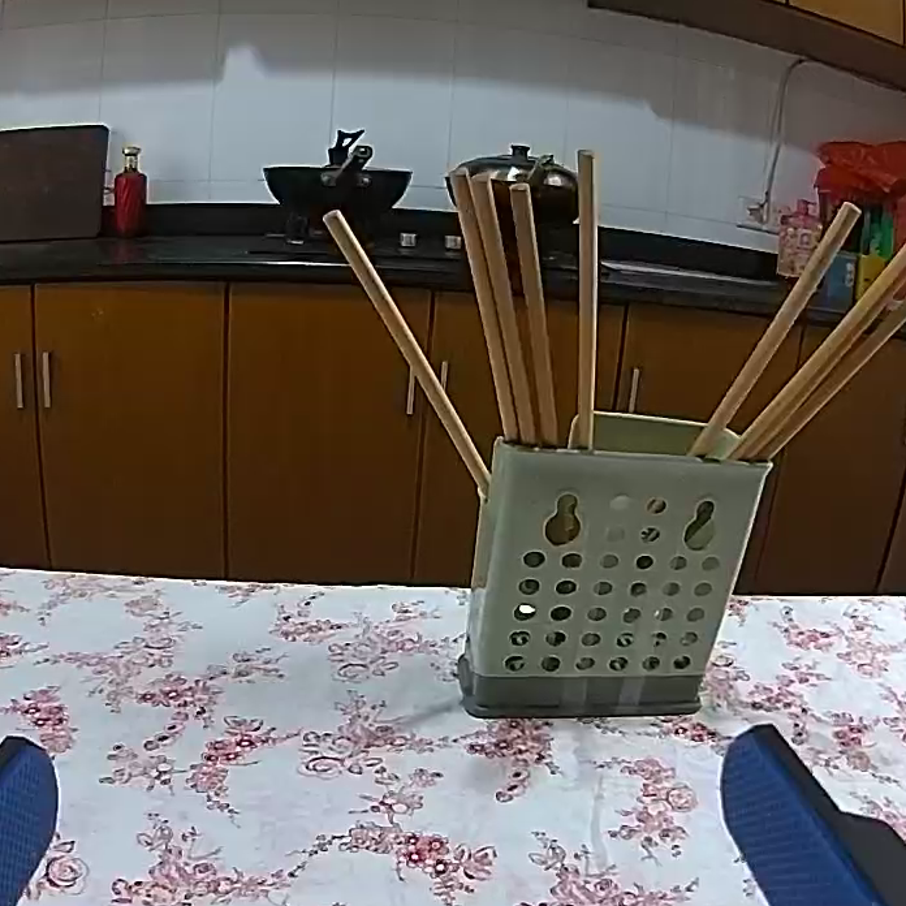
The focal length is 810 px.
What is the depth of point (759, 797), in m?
0.101
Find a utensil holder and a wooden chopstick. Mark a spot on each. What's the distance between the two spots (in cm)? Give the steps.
Utensil holder: at (605, 559), depth ≈ 36.1 cm
Wooden chopstick: at (345, 247), depth ≈ 29.4 cm
Difference in the image plane ≈ 16.8 cm
Depth difference = 36.1 - 29.4 = 6.7 cm
Distance = √(difference in the image plane² + depth difference²) = √(16.8² + 6.7²) = 18.1 cm
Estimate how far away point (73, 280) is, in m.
1.364
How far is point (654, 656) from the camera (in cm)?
38.7
